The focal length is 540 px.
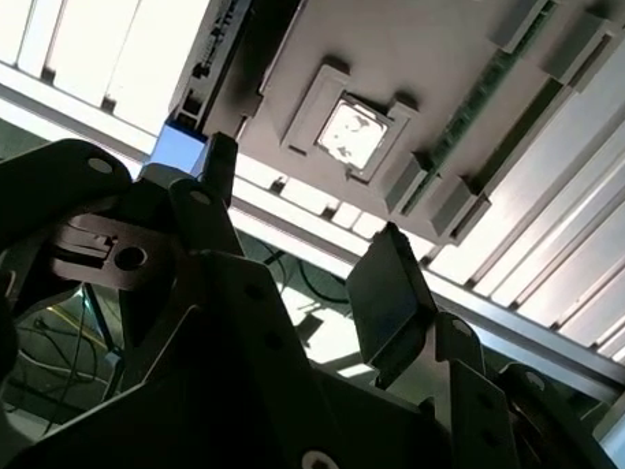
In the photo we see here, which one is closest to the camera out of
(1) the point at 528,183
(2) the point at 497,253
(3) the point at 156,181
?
(3) the point at 156,181

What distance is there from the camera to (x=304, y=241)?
0.384m

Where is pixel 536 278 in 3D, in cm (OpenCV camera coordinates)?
(16.1, 3.2, 40.4)

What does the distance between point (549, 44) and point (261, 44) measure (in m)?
0.210

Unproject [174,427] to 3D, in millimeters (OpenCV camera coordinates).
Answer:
(-19, 26, 71)

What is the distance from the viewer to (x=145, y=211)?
4.13 inches

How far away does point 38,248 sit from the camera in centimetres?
8.5

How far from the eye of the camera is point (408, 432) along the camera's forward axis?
8.9 centimetres

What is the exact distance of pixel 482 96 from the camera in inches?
12.17

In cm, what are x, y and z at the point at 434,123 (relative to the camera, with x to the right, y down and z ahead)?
(7.2, -6.6, 33.3)

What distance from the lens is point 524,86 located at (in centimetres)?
32.4

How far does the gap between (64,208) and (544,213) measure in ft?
1.147

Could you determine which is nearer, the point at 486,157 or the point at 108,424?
the point at 108,424

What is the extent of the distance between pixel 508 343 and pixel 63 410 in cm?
155.8

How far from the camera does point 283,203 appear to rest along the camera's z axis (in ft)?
1.208

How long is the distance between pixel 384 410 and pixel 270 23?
0.394 ft

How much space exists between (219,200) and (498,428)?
0.069 m

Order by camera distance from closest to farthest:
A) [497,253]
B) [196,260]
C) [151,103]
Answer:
[196,260], [151,103], [497,253]

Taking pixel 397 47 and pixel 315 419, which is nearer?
pixel 315 419

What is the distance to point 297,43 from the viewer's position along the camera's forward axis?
1.006ft

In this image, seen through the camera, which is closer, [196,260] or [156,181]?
[196,260]

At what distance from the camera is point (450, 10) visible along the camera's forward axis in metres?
0.301
